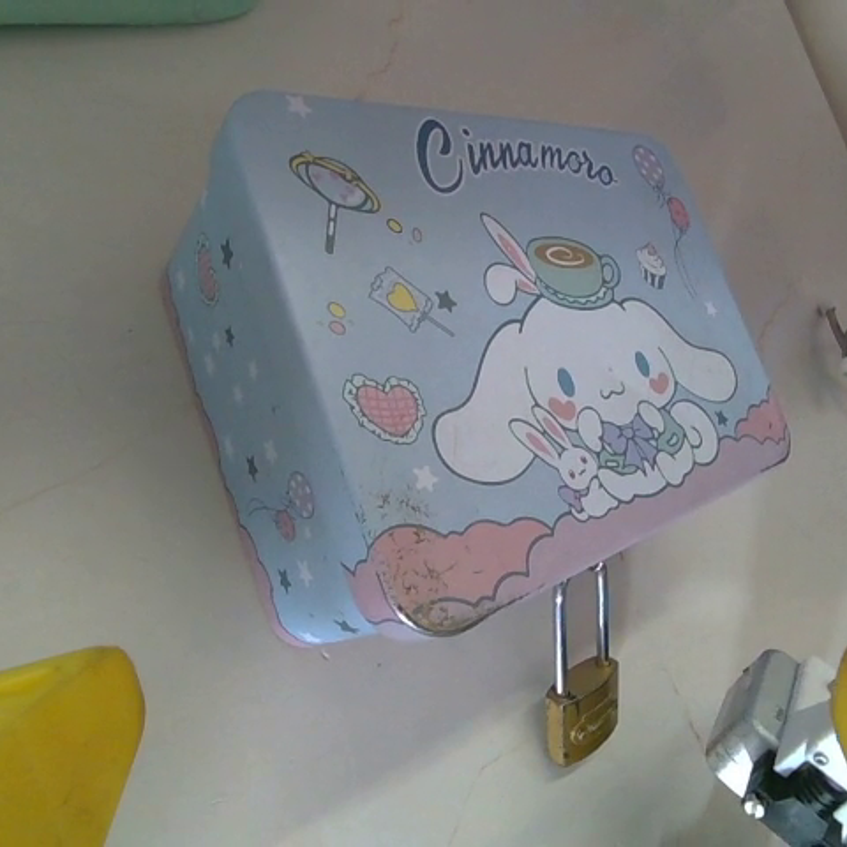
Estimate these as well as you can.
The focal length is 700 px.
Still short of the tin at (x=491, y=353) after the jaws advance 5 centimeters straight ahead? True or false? true
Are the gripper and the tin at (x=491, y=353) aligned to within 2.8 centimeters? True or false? true
